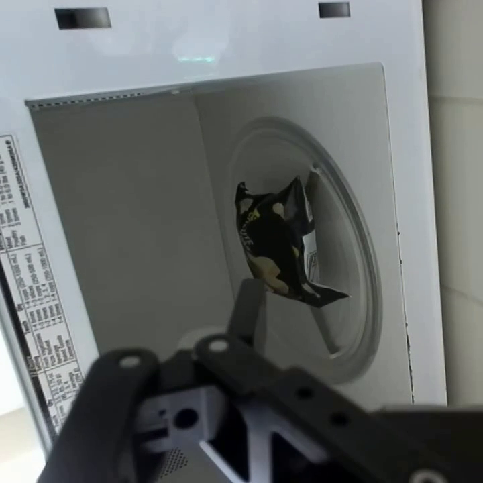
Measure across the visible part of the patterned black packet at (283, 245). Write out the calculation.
True size ~ 11.3 cm
Edges: (262, 193), (308, 304)
Apparent size = sqrt((308 - 262)**2 + (304 - 193)**2) = 120 px
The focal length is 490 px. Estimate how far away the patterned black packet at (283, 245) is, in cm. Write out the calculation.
Distance from the camera = focal length * true size / apparent size = 490 * 11.3 / 120 = 46.1 cm
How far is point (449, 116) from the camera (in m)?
0.369
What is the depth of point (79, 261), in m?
0.579
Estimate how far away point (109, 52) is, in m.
0.241
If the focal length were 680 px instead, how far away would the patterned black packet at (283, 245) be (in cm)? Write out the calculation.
Distance from the camera = focal length * true size / apparent size = 680 * 11.3 / 120 = 64.0 cm
